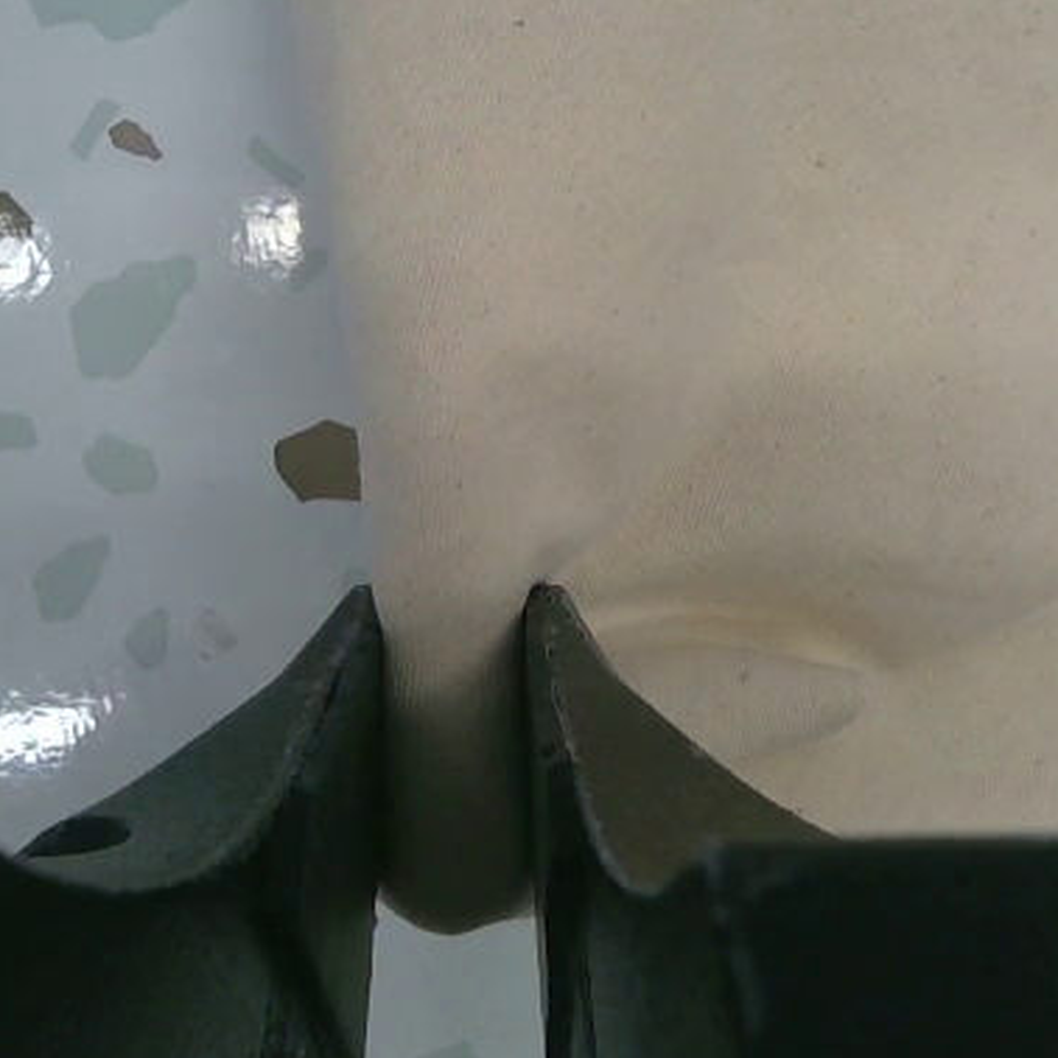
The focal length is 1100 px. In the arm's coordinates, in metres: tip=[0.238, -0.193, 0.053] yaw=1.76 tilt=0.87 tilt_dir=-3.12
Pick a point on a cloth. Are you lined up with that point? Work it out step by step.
Cloth: pixel (863, 152)
Going straight down, the gripper lands at: (464, 606)
Error right in the picture ≈ 0.063 m
Error up in the picture ≈ 0.067 m
Picture right, in the arm's axes = (cos(yaw), sin(yaw)) = (cos(1.76), sin(1.76)) = (-0.188, 0.982)
Picture up, in the arm's axes = (-sin(yaw), cos(yaw)) = (-0.982, -0.188)
Move = error right × picture right + error up × picture up = 0.063 × (-0.188, 0.982) + 0.067 × (-0.982, -0.188) = (-0.078, 0.049) m
Target = tip + move = (0.238, -0.193) + (-0.078, 0.049) = (0.160, -0.144) m
Length of the move = √((-0.078)² + 0.049²) = 0.092 m
Lined up (within 0.02 m)? 0.092 ≥ 0.02, so no
